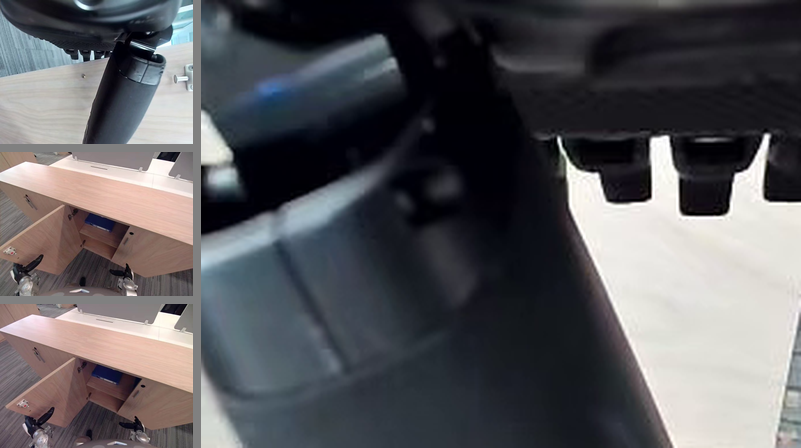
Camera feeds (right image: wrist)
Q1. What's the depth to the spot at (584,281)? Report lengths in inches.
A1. 2.7 inches

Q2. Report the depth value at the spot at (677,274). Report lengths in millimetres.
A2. 418 millimetres

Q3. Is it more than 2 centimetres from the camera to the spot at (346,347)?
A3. yes

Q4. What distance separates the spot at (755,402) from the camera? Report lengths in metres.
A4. 0.549 metres

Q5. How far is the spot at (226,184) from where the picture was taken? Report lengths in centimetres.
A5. 6.2 centimetres

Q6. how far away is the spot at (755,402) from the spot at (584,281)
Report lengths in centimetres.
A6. 54.2 centimetres

